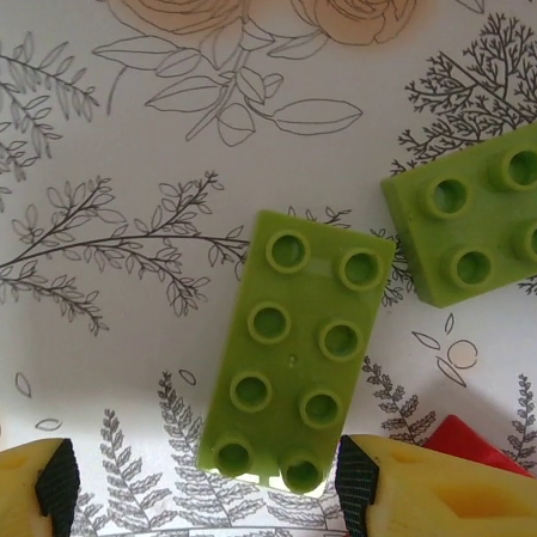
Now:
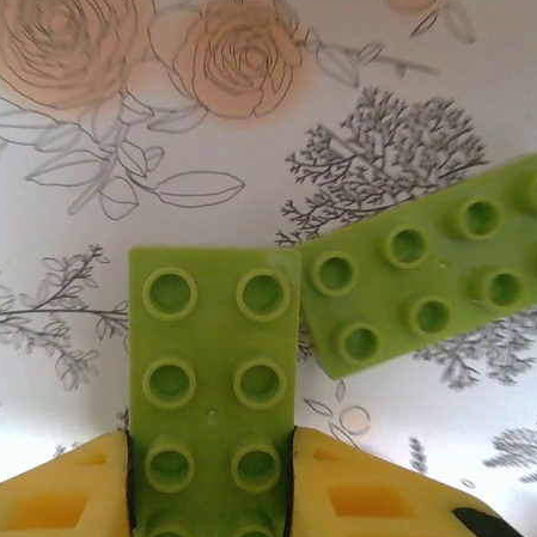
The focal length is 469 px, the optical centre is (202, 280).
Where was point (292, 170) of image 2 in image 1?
[411, 99]
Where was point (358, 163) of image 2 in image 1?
[479, 92]
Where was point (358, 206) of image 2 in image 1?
[476, 136]
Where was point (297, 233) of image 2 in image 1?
[413, 163]
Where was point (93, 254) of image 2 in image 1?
[208, 180]
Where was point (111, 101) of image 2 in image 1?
[232, 27]
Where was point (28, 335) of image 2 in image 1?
[140, 260]
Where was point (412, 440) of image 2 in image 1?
[520, 377]
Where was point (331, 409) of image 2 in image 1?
[439, 343]
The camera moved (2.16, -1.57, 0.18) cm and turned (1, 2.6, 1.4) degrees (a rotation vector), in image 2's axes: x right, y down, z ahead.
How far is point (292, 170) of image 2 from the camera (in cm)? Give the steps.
In image 1: (411, 99)
Lens distortion: small
With the camera's turn undone = (411, 99) rotated by (-1, -2.6, -1.4) degrees = (380, 107)
Disparity in x = 380 − 292 = 88 px
Pixels from centre = 380 − 202 = 178 px
Depth = (focal length × move right − pixels from centre × move ahead) / disparity = (469 × 2.16 − 178 × 0.18) / 88 = (1013.04 − 32.04) / 88 = 981 / 88 = 11.1 cm
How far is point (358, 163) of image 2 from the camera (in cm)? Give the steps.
In image 1: (479, 92)
Lens distortion: small
With the camera's turn undone = (479, 92) rotated by (-1, -2.6, -1.4) degrees = (445, 100)
Disparity in x = 445 − 358 = 87 px
Pixels from centre = 445 − 202 = 243 px
Depth = (focal length × move right − pixels from centre × move ahead) / disparity = (469 × 2.16 − 243 × 0.18) / 87 = (1013.04 − 43.74) / 87 = 969.3 / 87 = 11.1 cm
